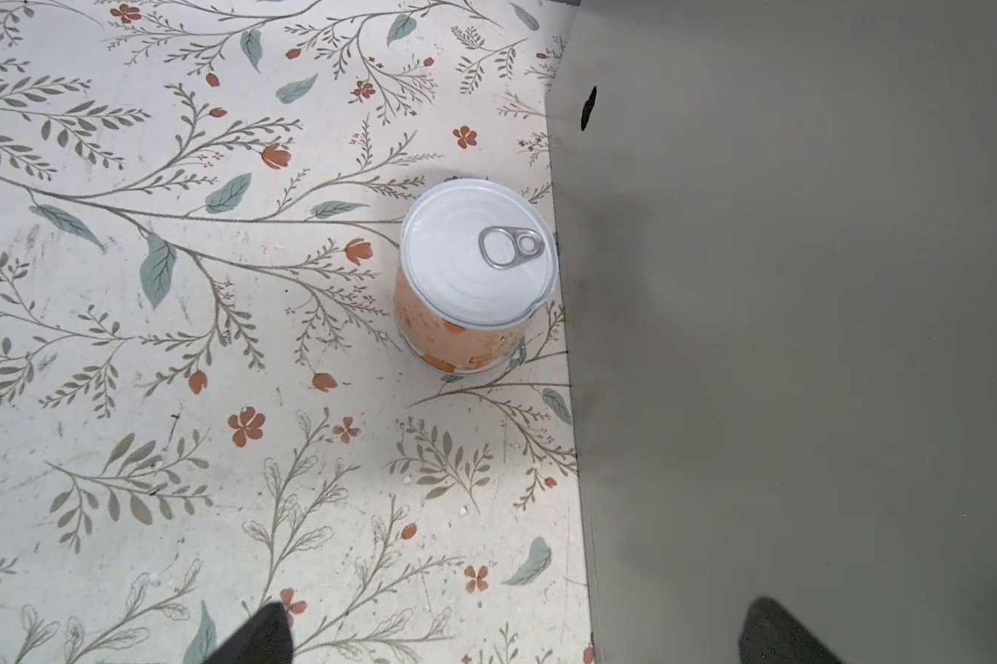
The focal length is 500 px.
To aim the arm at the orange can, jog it 2.0 cm to the left and 0.8 cm up.
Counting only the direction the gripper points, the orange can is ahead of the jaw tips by 15.5 cm.
